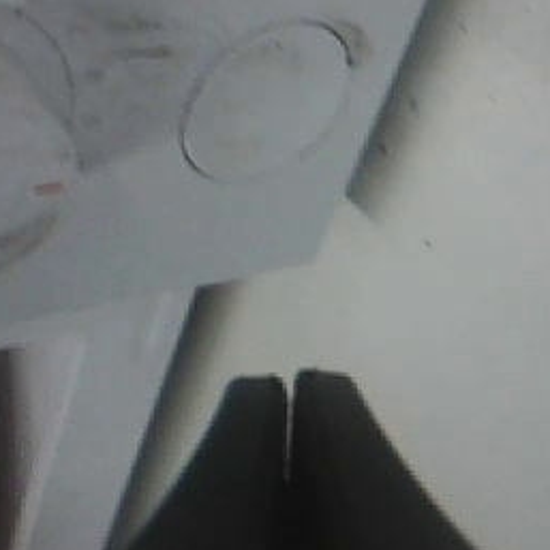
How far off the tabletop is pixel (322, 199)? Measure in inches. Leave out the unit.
0.9
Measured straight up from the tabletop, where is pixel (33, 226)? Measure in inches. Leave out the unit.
3.8
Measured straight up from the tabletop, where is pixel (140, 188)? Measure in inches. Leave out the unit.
2.7
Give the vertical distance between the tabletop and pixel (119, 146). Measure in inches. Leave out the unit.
2.9
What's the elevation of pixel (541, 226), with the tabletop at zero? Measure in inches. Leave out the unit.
0.0
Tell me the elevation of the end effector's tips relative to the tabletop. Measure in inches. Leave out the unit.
3.5
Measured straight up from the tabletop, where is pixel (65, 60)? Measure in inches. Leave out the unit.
3.4
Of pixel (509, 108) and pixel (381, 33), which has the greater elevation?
pixel (381, 33)
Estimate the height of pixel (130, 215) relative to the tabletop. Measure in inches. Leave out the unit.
2.7
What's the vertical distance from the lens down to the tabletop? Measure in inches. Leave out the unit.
6.2
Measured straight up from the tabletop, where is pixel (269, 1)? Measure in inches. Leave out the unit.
2.1
